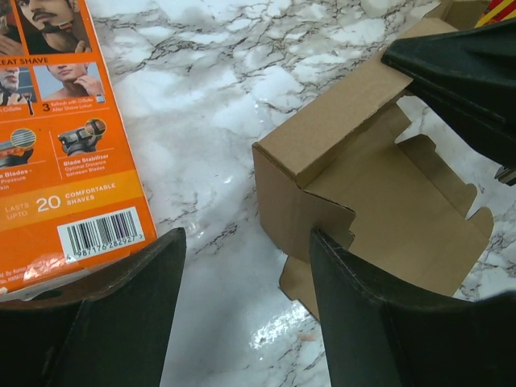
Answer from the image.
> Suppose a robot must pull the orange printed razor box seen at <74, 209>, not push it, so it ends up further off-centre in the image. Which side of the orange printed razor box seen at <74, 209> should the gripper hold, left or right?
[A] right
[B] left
B
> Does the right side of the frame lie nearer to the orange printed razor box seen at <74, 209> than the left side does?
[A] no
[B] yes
A
